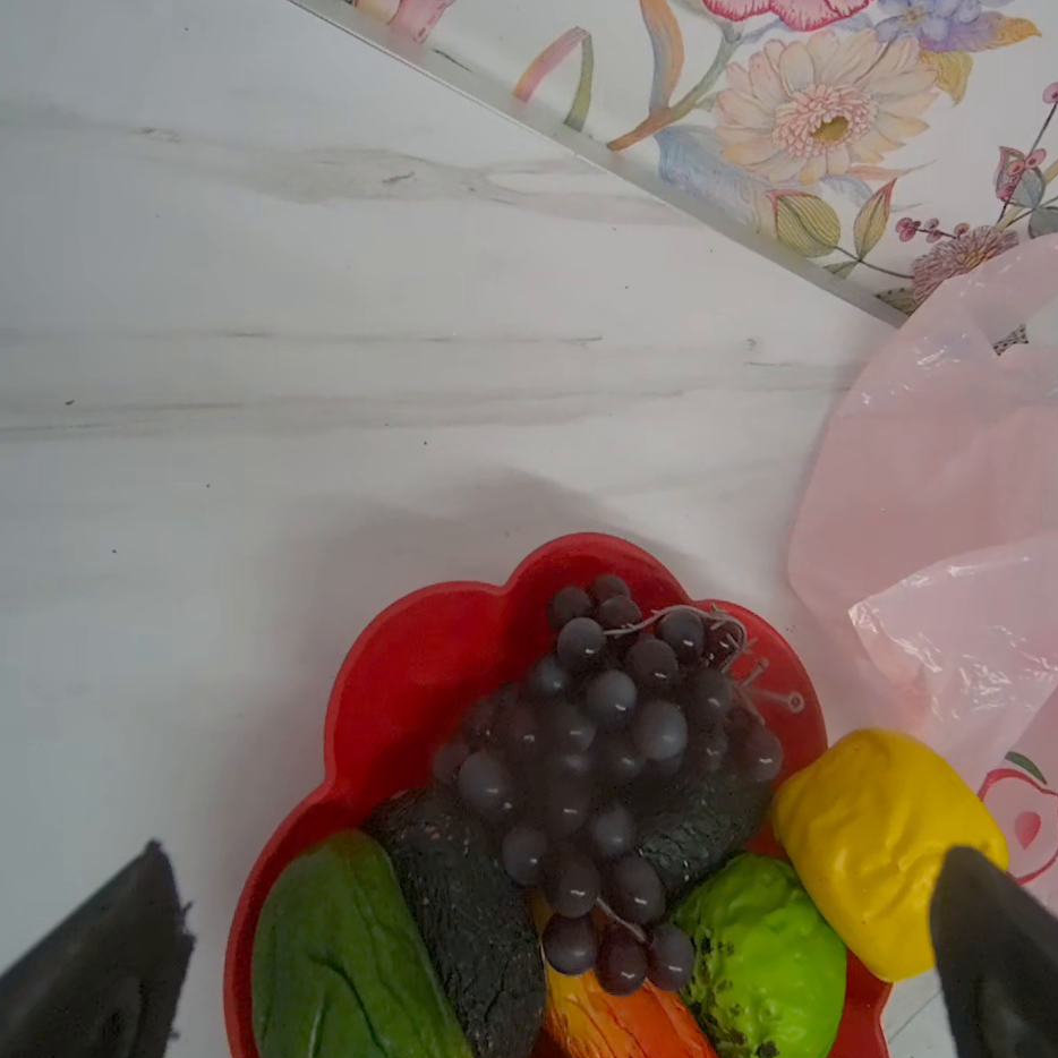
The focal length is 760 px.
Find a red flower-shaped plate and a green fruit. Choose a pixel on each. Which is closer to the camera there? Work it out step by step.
Red flower-shaped plate: pixel (453, 638), depth ≈ 27.9 cm
Green fruit: pixel (764, 997), depth ≈ 25.1 cm
Compare the depths: 25.1 < 27.9
Closer: green fruit
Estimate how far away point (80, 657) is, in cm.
25.9
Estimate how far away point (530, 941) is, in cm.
24.2
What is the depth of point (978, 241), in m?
0.575
